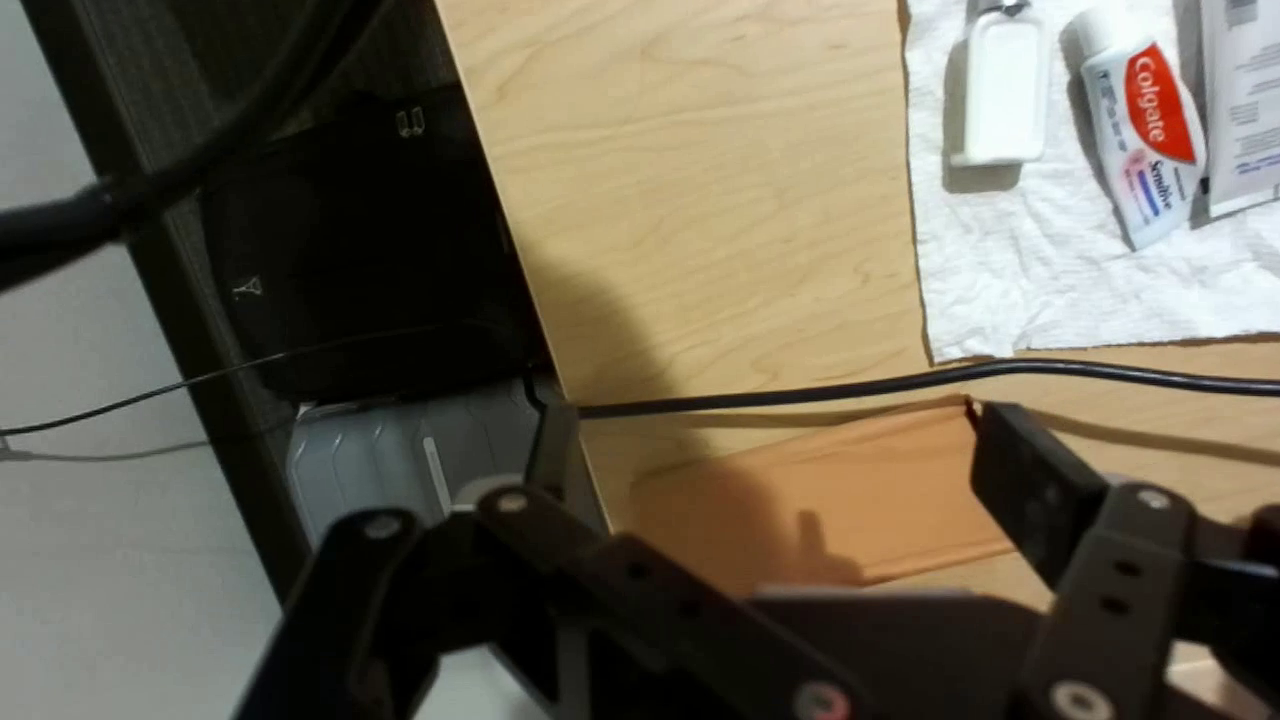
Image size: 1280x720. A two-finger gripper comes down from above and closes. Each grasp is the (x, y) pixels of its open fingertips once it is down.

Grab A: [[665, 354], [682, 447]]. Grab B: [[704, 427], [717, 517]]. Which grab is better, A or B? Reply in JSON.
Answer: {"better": "A", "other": "misses"}

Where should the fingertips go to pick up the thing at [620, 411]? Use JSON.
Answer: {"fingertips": [[647, 354], [669, 455]]}

